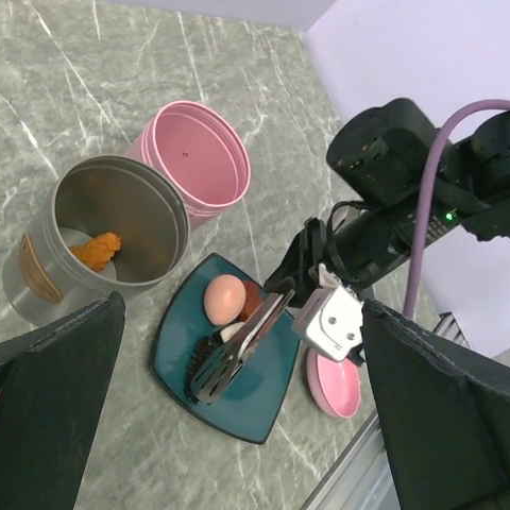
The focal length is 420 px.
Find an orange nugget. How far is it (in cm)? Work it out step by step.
Location: (95, 254)
Edges: (93, 239), (105, 267)
Apparent size = sqrt((105 - 93)^2 + (267 - 239)^2) = 30 px
True size: about 2.8 cm
Distance from the camera = focal length * true size / apparent size = 420 * 2.8 / 30 = 39.2 cm
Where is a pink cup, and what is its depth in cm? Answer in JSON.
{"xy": [187, 142], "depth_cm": 43.8}
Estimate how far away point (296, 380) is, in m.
0.56
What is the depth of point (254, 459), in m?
0.48
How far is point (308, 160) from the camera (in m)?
0.76
